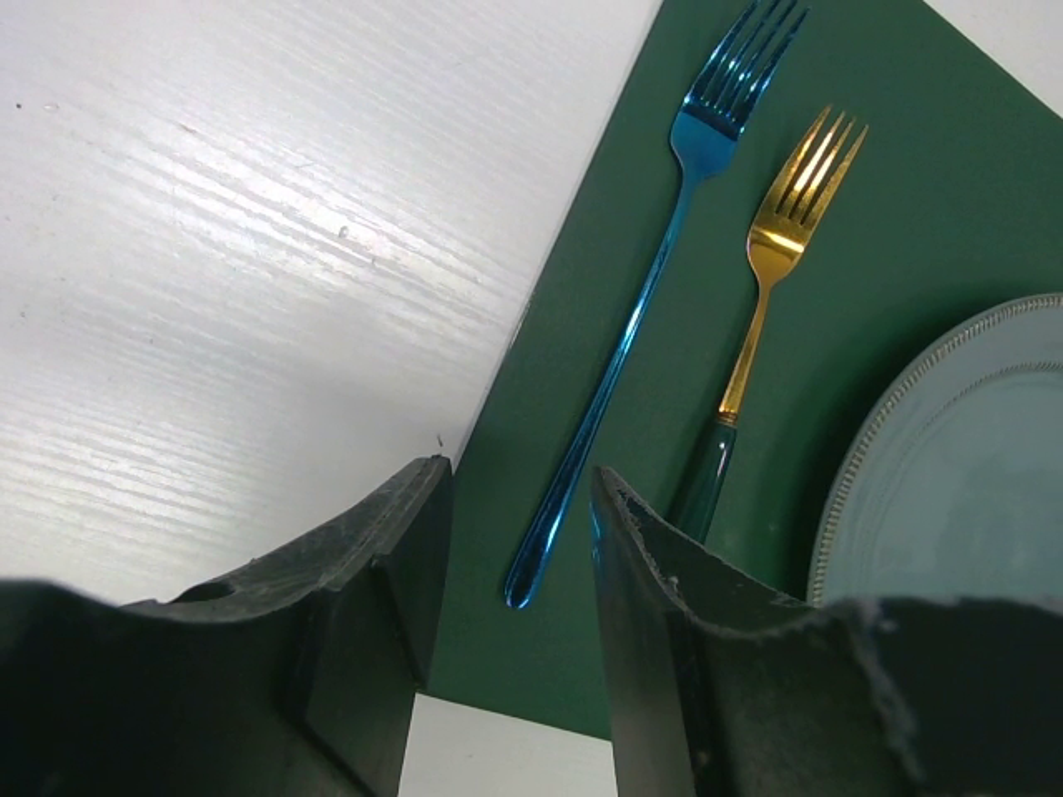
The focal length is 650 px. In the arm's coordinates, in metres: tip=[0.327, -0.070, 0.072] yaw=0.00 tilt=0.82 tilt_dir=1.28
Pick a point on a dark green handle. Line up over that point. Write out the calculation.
Dark green handle: at (706, 472)
Spot straight below the gripper: (468, 433)
Gap right in the picture ≈ 0.083 m
Gap up in the picture ≈ -0.016 m
Picture right, in the arm's axes = (cos(yaw), sin(yaw)) = (cos(0.00), sin(0.00)) = (1.000, 0.000)
Picture up, in the arm's axes = (-sin(yaw), cos(yaw)) = (0.000, 1.000)
Move = gap right · picture right + gap up · picture up = 0.083 · (1.000, 0.000) + (-0.016) · (0.000, 1.000) = (0.083, -0.016) m
Goal = tip + move = (0.327, -0.070) + (0.083, -0.016) = (0.410, -0.086) m
Distance to move = √(0.083² + (-0.016)²) = 0.085 m
Lined up to begin with (within 0.02 m)? 0.085 ≥ 0.02, so no
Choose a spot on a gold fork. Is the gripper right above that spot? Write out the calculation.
Gold fork: at (799, 198)
Spot straight below the gripper: (468, 433)
Gap right in the picture ≈ 0.116 m
Gap up in the picture ≈ 0.080 m
Picture right, in the arm's axes = (cos(yaw), sin(yaw)) = (cos(0.00), sin(0.00)) = (1.000, 0.000)
Picture up, in the arm's axes = (-sin(yaw), cos(yaw)) = (0.000, 1.000)
Move = gap right · picture right + gap up · picture up = 0.116 · (1.000, 0.000) + 0.080 · (0.000, 1.000) = (0.116, 0.080) m
Goal = tip + move = (0.327, -0.070) + (0.116, 0.080) = (0.443, 0.010) m
Distance to move = √(0.116² + 0.080²) = 0.141 m
Lined up (within 0.02 m)? 0.141 ≥ 0.02, so no
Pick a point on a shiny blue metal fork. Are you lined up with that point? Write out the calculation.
Shiny blue metal fork: at (718, 107)
Spot straight below the gripper: (468, 433)
Gap right in the picture ≈ 0.082 m
Gap up in the picture ≈ 0.107 m
Picture right, in the arm's axes = (cos(yaw), sin(yaw)) = (cos(0.00), sin(0.00)) = (1.000, 0.000)
Picture up, in the arm's axes = (-sin(yaw), cos(yaw)) = (0.000, 1.000)
Move = gap right · picture right + gap up · picture up = 0.082 · (1.000, 0.000) + 0.107 · (0.000, 1.000) = (0.082, 0.107) m
Goal = tip + move = (0.327, -0.070) + (0.082, 0.107) = (0.409, 0.037) m
Distance to move = √(0.082² + 0.107²) = 0.135 m
Lined up (within 0.02 m)? 0.135 ≥ 0.02, so no
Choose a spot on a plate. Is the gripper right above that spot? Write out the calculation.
Plate: at (947, 493)
Spot straight below the gripper: (468, 433)
Gap right in the picture ≈ 0.196 m
Gap up in the picture ≈ -0.032 m
Picture right, in the arm's axes = (cos(yaw), sin(yaw)) = (cos(0.00), sin(0.00)) = (1.000, 0.000)
Picture up, in the arm's axes = (-sin(yaw), cos(yaw)) = (0.000, 1.000)
Move = gap right · picture right + gap up · picture up = 0.196 · (1.000, 0.000) + (-0.032) · (0.000, 1.000) = (0.196, -0.032) m
Goal = tip + move = (0.327, -0.070) + (0.196, -0.032) = (0.523, -0.102) m
Distance to move = √(0.196² + (-0.032)²) = 0.199 m
Lined up (within 0.02 m)? 0.199 ≥ 0.02, so no
